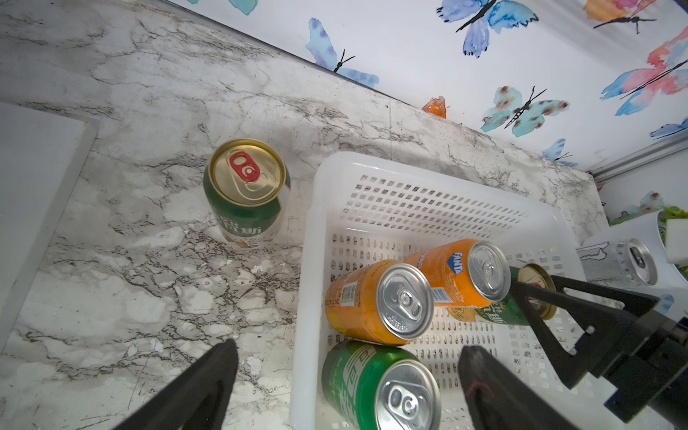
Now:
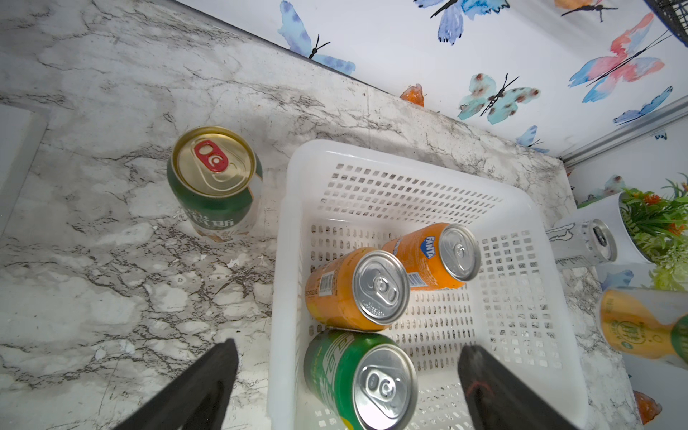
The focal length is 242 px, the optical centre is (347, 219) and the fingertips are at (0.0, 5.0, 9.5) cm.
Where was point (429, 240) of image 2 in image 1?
[457, 255]
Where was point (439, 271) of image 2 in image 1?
[467, 288]
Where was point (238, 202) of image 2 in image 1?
[267, 211]
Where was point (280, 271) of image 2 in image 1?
[305, 279]
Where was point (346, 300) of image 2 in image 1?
[369, 312]
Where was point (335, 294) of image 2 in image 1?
[358, 305]
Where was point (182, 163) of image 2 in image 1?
[218, 173]
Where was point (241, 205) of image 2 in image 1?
[269, 214]
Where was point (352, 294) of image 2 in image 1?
[375, 306]
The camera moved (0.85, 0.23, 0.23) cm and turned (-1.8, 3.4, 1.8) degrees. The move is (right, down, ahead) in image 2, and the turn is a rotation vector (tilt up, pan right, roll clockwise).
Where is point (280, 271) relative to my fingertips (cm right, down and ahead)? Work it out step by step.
In image 1: (305, 279)
Lens distortion: small
With the camera's turn undone = (305, 279) rotated by (1.8, -3.4, -1.8) degrees = (292, 273)
Disparity in x = 292 - 280 = 12 px
Pixels from centre = 292 - 347 = -55 px
Depth = (focal length * move right - pixels from centre * move ahead) / disparity = (242 * 0.85 - (-55) * 0.23) / 12 = (205.7 - (-12.65)) / 12 = 218.35 / 12 = 18.2 cm
Right of the camera ≈ -5.0 cm
Down from the camera ≈ 3.7 cm
Offset = (right, down, depth) - fingertips = (-5.0, 3.7, 18.2) - (0.0, 5.0, 9.5) = (-5.0, -1.3, 8.7) cm
If I closed now, would that point be between the fingertips? no
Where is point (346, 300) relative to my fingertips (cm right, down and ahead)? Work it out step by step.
In image 1: (369, 312)
Lens distortion: small
With the camera's turn undone = (369, 312) rotated by (1.8, -3.4, -1.8) degrees = (357, 303)
Disparity in x = 357 - 346 = 11 px
Pixels from centre = 357 - 347 = 10 px
Depth = (focal length * move right - pixels from centre * move ahead) / disparity = (242 * 0.85 - 10 * 0.23) / 11 = (205.7 - 2.3) / 11 = 203.4 / 11 = 18.5 cm
Right of the camera ≈ -0.1 cm
Down from the camera ≈ 5.8 cm
Offset = (right, down, depth) - fingertips = (-0.1, 5.8, 18.5) - (0.0, 5.0, 9.5) = (-0.1, 0.8, 9.0) cm
If I closed now, would that point be between the fingertips? no
